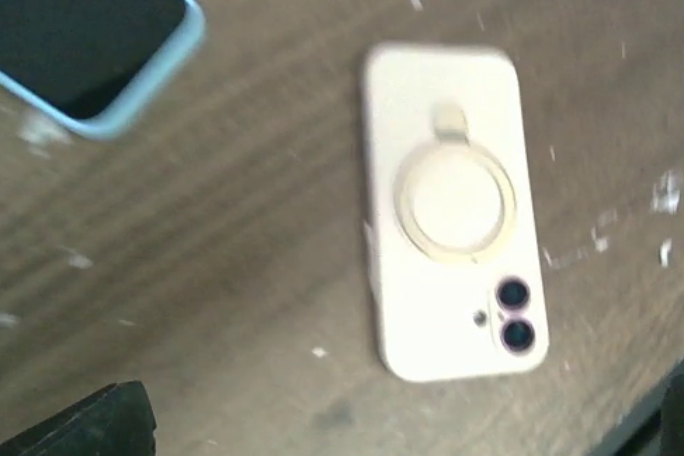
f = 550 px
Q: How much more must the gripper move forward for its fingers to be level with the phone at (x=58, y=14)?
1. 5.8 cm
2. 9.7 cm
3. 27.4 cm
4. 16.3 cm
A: 4.
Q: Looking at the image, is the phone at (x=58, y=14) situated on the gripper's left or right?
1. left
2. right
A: 1.
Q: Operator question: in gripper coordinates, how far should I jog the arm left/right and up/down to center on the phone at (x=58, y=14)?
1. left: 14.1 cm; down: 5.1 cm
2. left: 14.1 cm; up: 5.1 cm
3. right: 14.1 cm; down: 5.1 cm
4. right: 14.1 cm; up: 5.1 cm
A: 2.
